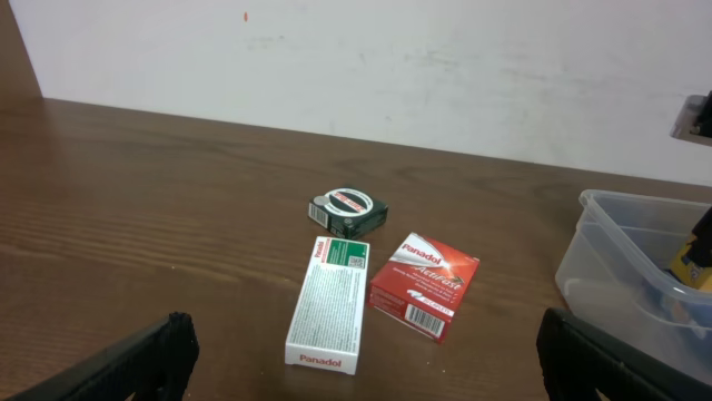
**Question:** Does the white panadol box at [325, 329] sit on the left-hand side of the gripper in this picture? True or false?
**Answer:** true

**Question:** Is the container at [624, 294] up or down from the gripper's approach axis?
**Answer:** down

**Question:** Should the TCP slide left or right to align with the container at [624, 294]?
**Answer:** right

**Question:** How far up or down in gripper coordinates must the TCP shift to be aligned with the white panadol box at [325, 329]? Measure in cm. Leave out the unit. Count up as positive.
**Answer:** -12.2

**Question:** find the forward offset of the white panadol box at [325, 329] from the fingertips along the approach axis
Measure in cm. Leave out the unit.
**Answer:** 12.0

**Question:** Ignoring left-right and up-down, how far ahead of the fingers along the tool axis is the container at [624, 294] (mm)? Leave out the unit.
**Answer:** 137

